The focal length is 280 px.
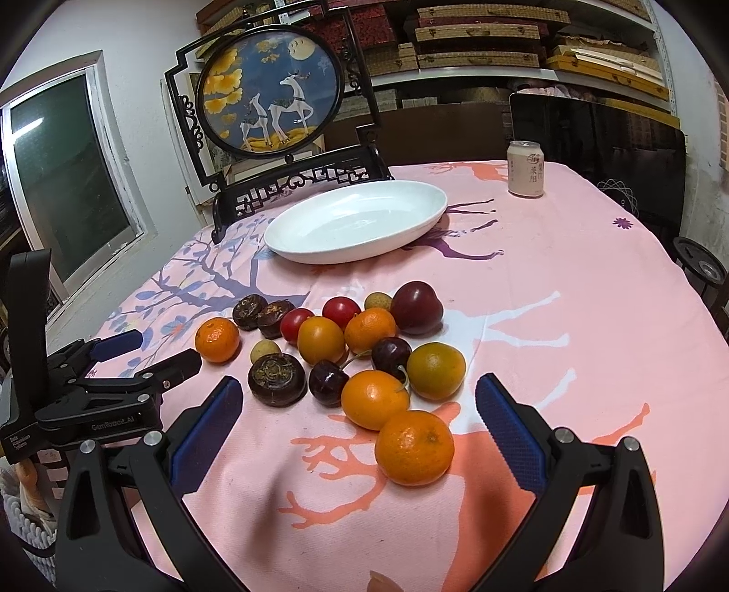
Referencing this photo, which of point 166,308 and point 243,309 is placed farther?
point 166,308

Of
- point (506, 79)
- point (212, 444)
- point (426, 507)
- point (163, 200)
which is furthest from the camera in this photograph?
point (163, 200)

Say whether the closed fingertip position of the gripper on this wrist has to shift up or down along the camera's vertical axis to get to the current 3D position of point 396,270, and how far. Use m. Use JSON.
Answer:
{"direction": "up", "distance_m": 0.064}

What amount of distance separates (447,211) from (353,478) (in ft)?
1.175

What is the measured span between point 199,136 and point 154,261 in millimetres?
954

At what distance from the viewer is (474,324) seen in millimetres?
209

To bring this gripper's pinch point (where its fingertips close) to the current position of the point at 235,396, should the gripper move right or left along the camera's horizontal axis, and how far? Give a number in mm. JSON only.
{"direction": "left", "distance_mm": 54}

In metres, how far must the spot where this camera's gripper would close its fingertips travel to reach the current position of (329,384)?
0.050

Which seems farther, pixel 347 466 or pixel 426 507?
pixel 347 466

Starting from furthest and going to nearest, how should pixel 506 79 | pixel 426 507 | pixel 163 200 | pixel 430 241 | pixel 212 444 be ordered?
pixel 163 200 → pixel 506 79 → pixel 430 241 → pixel 426 507 → pixel 212 444

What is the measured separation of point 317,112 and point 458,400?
0.558 metres

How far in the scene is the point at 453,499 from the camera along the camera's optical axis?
0.113 metres

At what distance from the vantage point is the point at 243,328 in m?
0.264

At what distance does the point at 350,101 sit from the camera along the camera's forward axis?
1.078 meters

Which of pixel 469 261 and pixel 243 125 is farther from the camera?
pixel 243 125

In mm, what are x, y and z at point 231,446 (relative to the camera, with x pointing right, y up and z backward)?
(-91, -105, -162)

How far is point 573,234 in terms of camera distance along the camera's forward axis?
0.883ft

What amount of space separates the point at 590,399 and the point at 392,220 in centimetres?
32.5

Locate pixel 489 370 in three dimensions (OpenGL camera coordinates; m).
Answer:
(0.087, -0.050, -0.173)

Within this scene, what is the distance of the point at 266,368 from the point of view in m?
0.185

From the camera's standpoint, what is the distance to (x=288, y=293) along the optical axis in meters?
0.301

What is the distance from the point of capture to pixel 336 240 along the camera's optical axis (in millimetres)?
365

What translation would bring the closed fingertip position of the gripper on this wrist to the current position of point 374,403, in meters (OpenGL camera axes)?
(0.006, -0.022, -0.018)

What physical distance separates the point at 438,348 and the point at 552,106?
3.805 feet

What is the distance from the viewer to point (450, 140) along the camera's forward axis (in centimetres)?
101.3

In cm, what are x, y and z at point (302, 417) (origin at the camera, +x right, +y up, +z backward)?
(-4.0, -8.2, -17.6)

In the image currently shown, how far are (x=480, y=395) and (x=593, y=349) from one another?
0.429 feet
